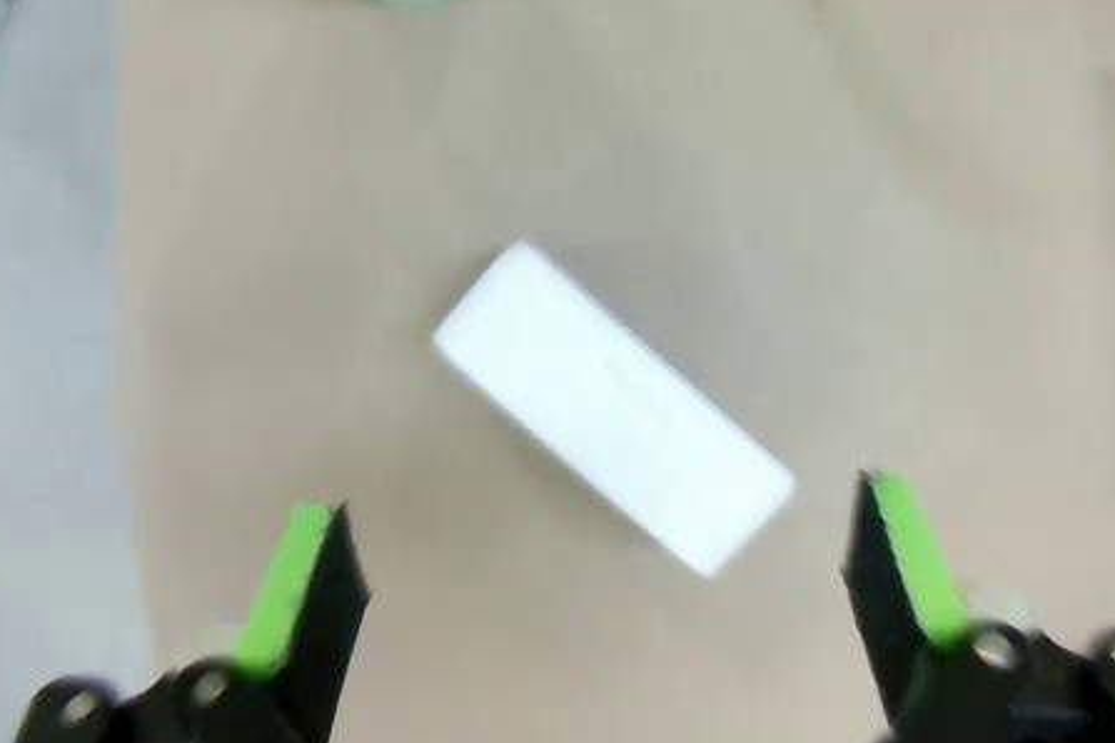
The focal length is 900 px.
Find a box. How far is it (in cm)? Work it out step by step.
Pixel: (609, 407)
Edges: (472, 287), (753, 537)
Span in the image = sqrt((753 - 472)^2 + (537 - 287)^2) = 376 px
Actual span ≈ 13.4 cm
Distance from the camera = focal length * actual span / span in the image = 900 * 13.4 / 376 = 32.1 cm
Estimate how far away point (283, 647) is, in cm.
10.1
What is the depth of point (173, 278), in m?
0.382
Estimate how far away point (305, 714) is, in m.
0.101
